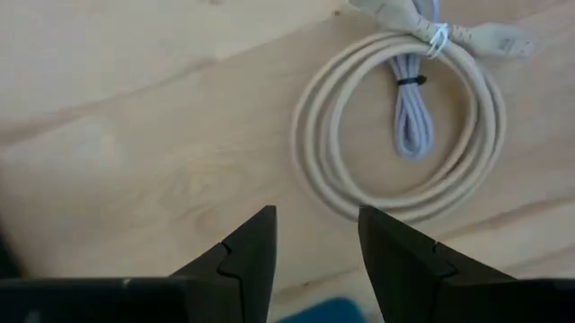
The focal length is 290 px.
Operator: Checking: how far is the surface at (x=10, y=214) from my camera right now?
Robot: Roughly 25.5cm.
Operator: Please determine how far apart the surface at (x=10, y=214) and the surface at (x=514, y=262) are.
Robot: Roughly 44.4cm.
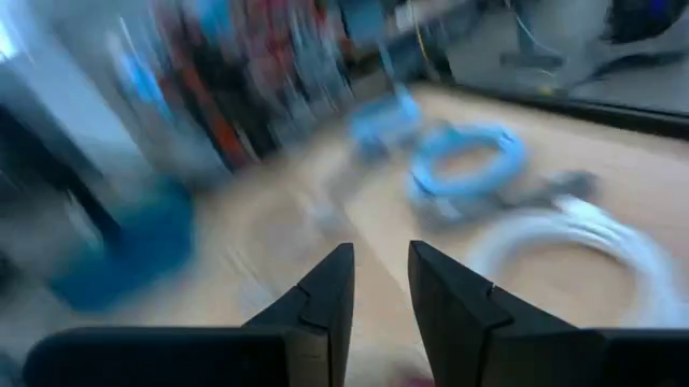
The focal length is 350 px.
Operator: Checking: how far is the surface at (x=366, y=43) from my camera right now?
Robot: Roughly 233.1cm.
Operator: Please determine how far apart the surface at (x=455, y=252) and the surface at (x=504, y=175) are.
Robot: Roughly 10.8cm.
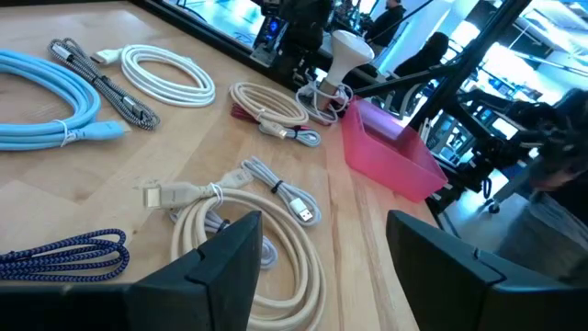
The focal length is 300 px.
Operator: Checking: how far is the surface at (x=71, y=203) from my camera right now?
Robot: Roughly 22.7cm.
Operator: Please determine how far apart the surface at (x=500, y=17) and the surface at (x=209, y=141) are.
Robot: Roughly 64.7cm.
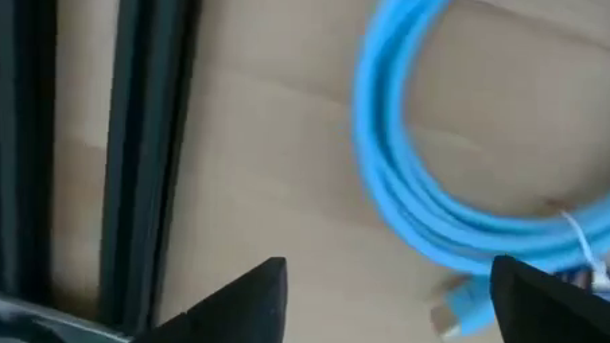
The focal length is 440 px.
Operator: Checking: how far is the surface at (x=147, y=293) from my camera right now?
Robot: Roughly 20.0cm.
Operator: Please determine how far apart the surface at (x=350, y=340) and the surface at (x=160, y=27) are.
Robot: Roughly 15.8cm.
